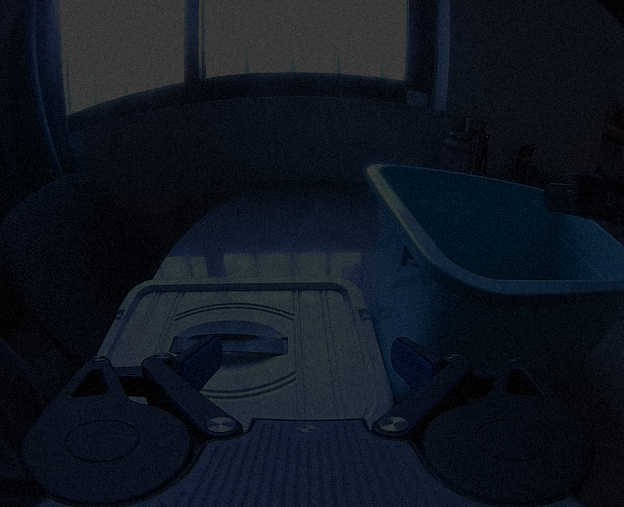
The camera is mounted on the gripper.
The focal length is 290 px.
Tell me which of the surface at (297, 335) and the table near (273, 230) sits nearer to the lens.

surface at (297, 335)

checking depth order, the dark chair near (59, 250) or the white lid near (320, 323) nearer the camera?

white lid

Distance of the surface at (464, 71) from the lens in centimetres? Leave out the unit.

59.7

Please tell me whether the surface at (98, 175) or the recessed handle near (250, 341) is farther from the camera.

surface at (98, 175)

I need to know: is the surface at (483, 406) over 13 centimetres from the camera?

no

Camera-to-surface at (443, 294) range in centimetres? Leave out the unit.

15.0

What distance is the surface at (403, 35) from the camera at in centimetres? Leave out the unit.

67.5

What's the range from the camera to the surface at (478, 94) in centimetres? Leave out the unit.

63.0

